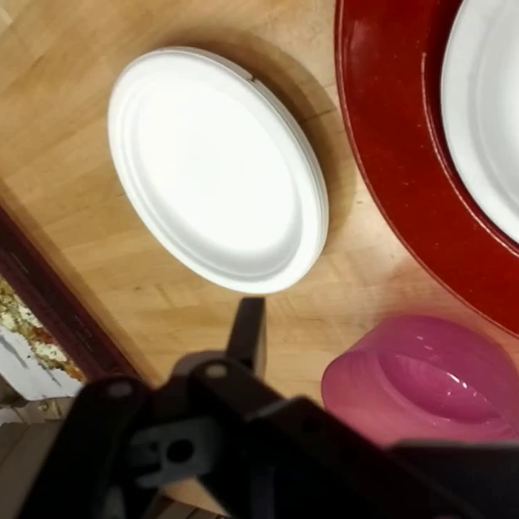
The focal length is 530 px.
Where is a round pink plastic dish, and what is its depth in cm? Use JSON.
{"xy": [424, 383], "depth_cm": 33.2}
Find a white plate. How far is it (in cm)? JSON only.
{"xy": [213, 153], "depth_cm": 30.4}
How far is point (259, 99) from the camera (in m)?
0.251
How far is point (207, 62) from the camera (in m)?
0.257
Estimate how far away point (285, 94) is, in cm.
26.4
